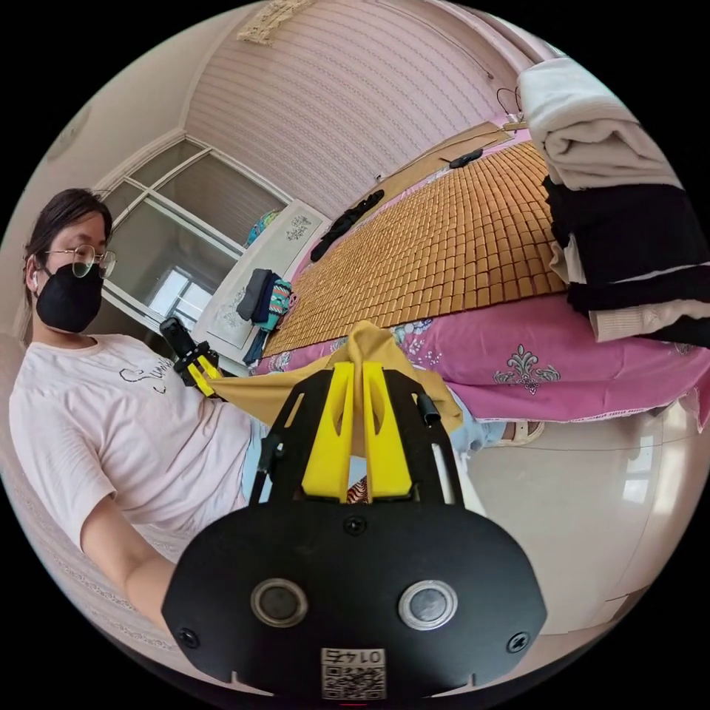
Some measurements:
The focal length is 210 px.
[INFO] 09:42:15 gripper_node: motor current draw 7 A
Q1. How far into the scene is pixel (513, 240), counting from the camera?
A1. 26.5 cm

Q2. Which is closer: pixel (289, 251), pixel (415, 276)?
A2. Pixel (415, 276)

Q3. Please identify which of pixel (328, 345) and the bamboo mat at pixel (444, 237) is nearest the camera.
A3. The bamboo mat at pixel (444, 237)

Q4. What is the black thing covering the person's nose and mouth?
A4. A face mask

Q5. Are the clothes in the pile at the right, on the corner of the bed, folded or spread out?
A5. Folded

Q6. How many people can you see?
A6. One

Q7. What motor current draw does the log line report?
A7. 7 A

